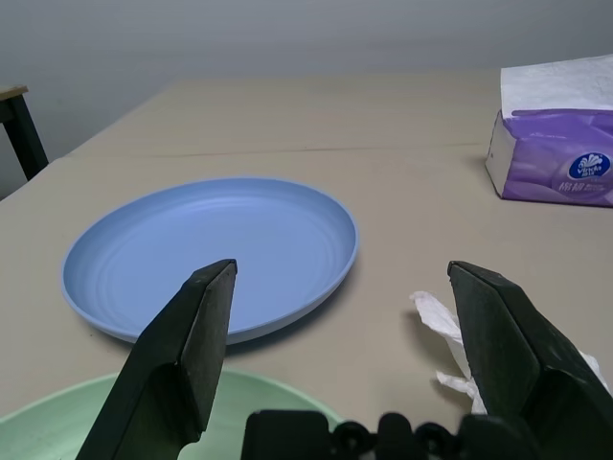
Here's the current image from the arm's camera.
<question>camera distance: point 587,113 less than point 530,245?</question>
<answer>No</answer>
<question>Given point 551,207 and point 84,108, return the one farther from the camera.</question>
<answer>Point 84,108</answer>
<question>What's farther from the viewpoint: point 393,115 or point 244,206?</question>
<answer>Point 393,115</answer>
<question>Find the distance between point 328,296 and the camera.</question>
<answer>20.8cm</answer>
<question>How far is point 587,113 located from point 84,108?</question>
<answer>152.4cm</answer>
